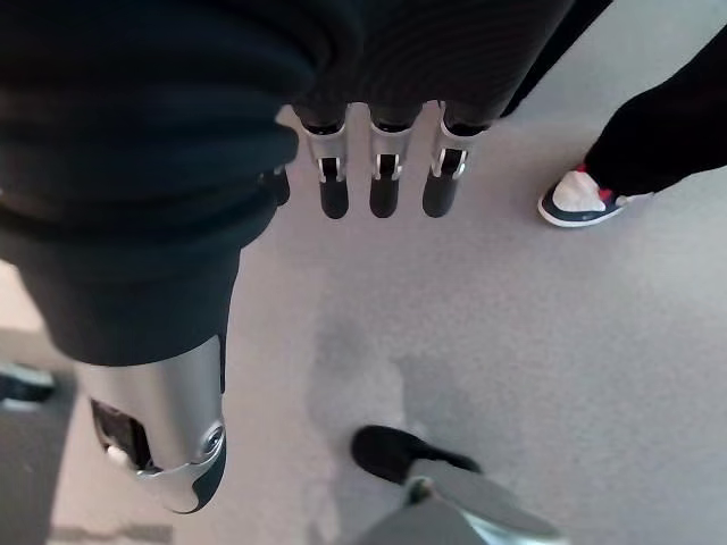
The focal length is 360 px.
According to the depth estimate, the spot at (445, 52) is 75 millimetres from the camera.
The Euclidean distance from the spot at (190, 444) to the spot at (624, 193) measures 725 millimetres.
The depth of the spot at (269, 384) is 628 millimetres.
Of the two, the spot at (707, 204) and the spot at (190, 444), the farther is the spot at (707, 204).
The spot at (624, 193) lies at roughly 588 millimetres from the camera.
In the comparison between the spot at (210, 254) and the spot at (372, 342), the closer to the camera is the spot at (210, 254).
